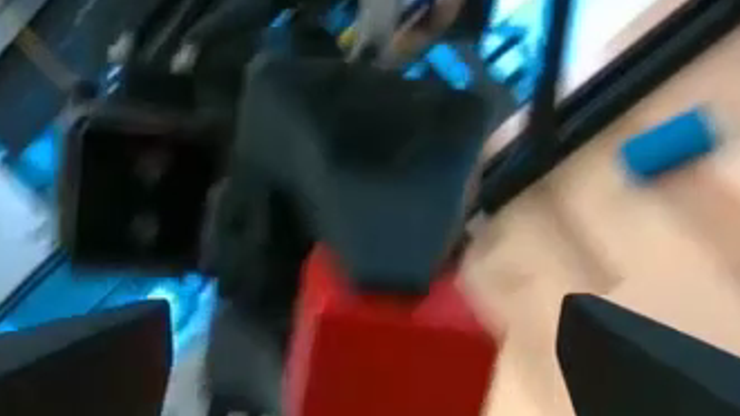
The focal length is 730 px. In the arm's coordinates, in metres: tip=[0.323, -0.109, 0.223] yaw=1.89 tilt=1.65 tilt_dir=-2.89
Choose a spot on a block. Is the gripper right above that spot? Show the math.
Block: at (387, 365)
Going straight down, the gripper lands at: (385, 358)
Error right in the image ≈ -0.001 m
Error up in the image ≈ 0.003 m
Image right, in the arm's axes = (cos(yaw), sin(yaw)) = (cos(1.89), sin(1.89)) = (-0.314, 0.949)
Image up, in the arm's axes = (-sin(yaw), cos(yaw)) = (-0.949, -0.314)
Move = error right · image right + error up · image up = -0.001 · (-0.314, 0.949) + 0.003 · (-0.949, -0.314) = (-0.003, -0.002) m
Goal = tip + move = (0.323, -0.109) + (-0.003, -0.002) = (0.320, -0.111) m
Distance to move = √((-0.003)² + (-0.002)²) = 0.004 m
Lined up (within 0.02 m)? 0.004 < 0.02, so yes
